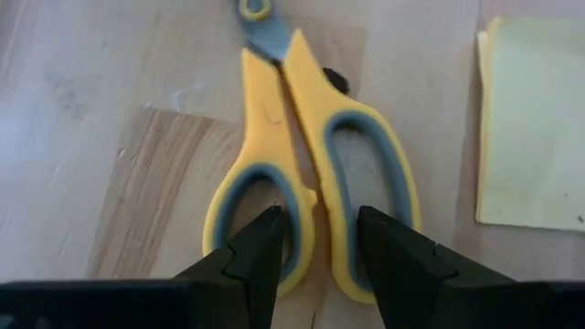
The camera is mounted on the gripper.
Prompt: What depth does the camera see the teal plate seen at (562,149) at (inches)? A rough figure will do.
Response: not visible

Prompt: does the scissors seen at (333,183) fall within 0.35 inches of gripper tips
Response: no

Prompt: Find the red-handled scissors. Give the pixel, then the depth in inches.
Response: not found

